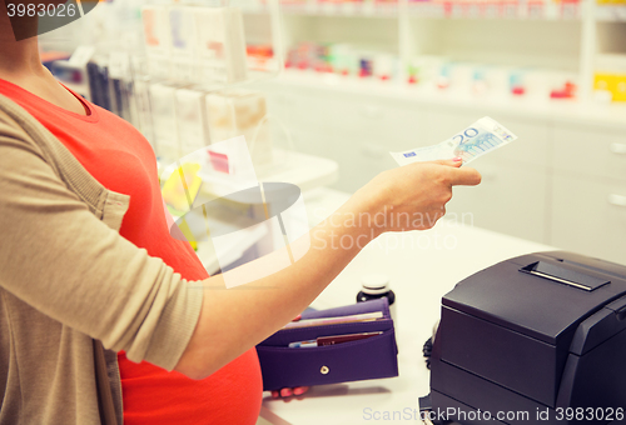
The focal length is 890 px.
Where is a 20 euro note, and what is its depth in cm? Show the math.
Pixel: (462, 144)
Edges: (396, 161), (512, 133)
Apparent span = sqrt((512 - 396)**2 + (161 - 133)**2) = 119 px
Physical span ~ 12.3 cm
Distance from the camera = focal length * physical span / apparent span = 890 * 12.3 / 119 = 92.0 cm
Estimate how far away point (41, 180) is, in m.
0.650
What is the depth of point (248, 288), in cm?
71.3
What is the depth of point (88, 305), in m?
0.653
